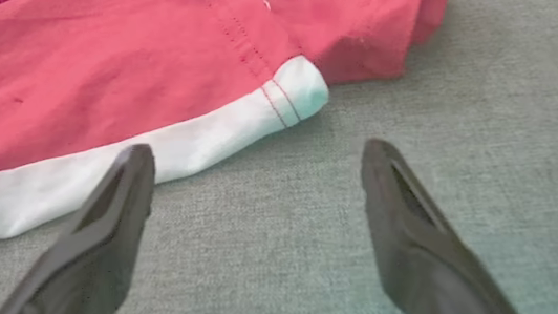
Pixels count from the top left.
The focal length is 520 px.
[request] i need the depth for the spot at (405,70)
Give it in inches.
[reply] 7.1 in
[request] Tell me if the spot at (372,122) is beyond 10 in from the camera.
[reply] Nope
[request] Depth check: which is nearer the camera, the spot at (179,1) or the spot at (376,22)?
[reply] The spot at (376,22)
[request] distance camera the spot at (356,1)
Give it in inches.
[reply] 6.9 in
